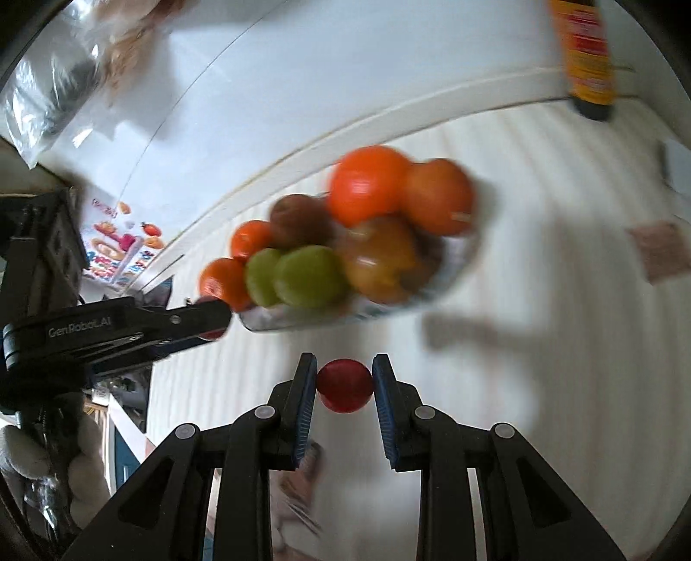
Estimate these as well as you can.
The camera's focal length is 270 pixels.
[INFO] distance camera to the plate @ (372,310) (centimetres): 20.6
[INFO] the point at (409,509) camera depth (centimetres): 14.1
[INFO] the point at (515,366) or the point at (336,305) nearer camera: point at (515,366)
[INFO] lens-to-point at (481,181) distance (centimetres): 21.2
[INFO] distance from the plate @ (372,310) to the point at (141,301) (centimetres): 63.1
